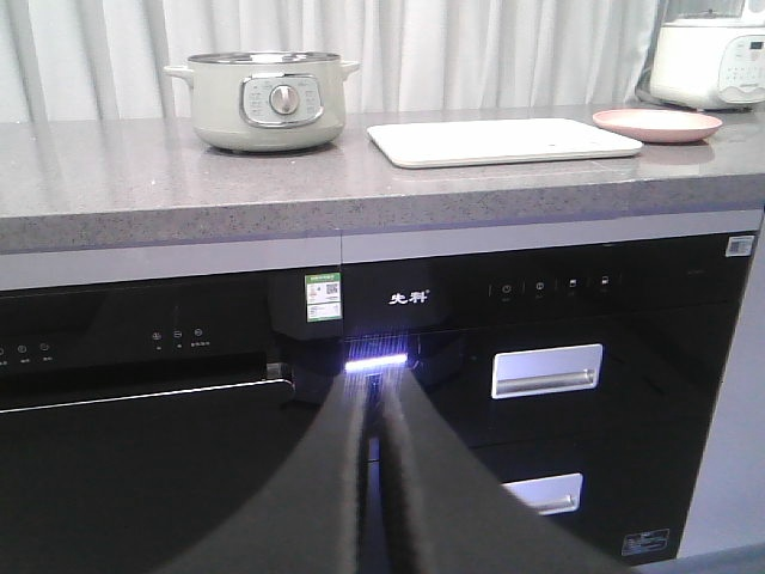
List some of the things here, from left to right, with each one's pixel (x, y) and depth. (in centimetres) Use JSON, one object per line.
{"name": "black built-in appliance", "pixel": [233, 421], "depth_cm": 76.7}
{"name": "beige electric cooking pot", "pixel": [276, 101], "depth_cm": 82.6}
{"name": "pink plate", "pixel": [647, 126], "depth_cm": 104.1}
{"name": "white rice cooker", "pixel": [703, 60], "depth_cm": 118.5}

